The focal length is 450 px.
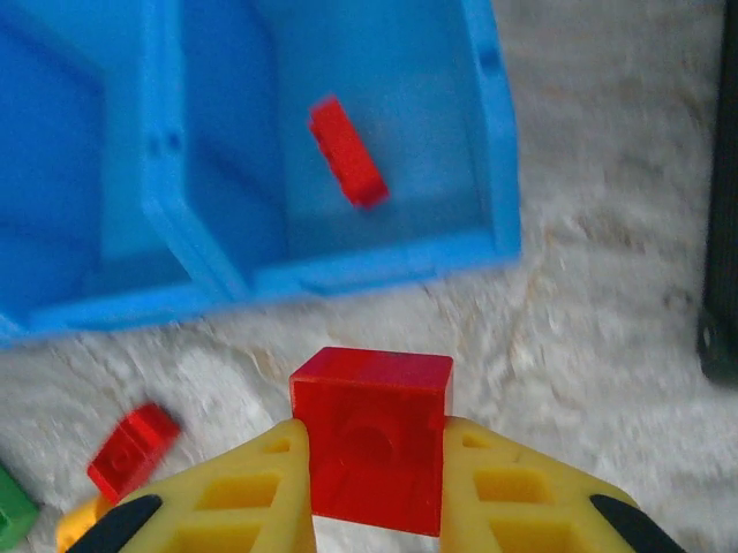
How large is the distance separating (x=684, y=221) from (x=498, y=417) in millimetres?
150

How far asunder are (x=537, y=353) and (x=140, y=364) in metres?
0.265

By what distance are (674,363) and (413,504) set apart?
21.2 centimetres

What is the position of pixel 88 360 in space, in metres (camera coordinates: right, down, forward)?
(-0.207, 0.061, 0.327)

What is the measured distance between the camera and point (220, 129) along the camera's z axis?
0.790 ft

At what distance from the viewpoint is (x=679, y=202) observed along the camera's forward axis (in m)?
0.249

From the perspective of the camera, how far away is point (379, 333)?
27.8cm

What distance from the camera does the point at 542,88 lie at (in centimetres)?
28.1

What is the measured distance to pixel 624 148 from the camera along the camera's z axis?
0.262 meters

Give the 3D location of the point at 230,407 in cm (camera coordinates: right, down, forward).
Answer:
(-9.2, 8.5, 29.3)

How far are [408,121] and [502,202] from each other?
0.132 metres

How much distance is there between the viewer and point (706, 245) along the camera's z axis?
24.2 cm

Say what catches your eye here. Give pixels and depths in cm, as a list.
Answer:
- tray wall [369, 269]: 22.7 cm
- red cube lego [371, 442]: 8.8 cm

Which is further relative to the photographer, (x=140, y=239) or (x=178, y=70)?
(x=140, y=239)

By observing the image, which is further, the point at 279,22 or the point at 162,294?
the point at 279,22

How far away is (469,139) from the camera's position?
0.271 metres

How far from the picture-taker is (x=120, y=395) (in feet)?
1.031

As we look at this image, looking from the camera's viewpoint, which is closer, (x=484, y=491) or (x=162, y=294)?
(x=484, y=491)
